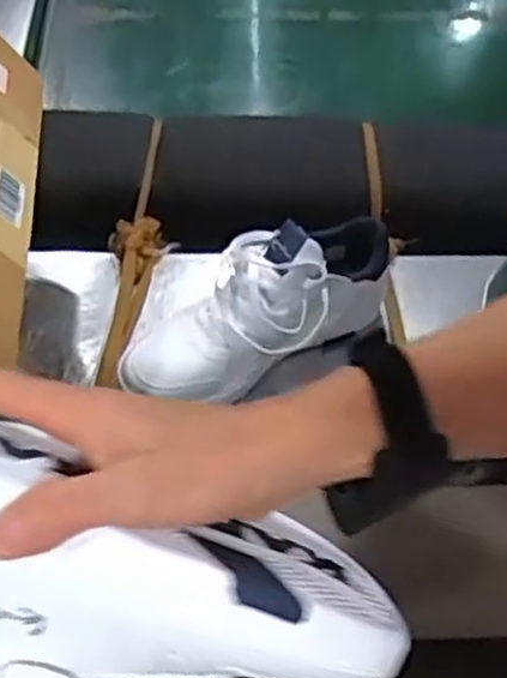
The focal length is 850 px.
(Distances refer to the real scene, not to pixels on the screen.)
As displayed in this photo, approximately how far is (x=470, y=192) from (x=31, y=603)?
69.8 cm

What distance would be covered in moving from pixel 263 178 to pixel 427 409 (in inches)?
21.74

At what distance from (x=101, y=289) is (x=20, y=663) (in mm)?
527

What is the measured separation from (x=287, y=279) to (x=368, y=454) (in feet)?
1.130

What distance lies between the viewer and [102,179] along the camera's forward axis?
2.864ft

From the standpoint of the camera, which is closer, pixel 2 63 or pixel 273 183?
pixel 2 63

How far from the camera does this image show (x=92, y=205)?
86.4 centimetres

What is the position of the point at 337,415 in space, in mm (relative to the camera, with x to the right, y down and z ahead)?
(36, 32, 365)

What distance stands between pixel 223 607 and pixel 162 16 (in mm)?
973

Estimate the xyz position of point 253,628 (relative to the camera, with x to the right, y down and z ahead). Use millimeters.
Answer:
(0, 114, 340)

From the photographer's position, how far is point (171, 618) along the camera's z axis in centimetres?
33.8

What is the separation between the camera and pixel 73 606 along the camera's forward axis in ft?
1.108

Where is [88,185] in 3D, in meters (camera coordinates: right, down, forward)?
(-0.170, -0.159, 0.869)

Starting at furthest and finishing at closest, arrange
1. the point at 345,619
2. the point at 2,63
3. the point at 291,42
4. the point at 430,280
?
the point at 291,42 → the point at 430,280 → the point at 2,63 → the point at 345,619

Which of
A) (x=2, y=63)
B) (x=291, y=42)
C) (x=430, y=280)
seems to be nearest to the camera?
(x=2, y=63)

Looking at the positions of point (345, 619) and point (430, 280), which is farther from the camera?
point (430, 280)

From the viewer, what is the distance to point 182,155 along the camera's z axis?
35.12 inches

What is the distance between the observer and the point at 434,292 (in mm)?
860

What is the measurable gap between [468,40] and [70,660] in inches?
39.53

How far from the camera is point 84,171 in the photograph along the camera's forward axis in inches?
34.36

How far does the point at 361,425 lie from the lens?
368 millimetres

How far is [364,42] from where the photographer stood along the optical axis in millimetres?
1126
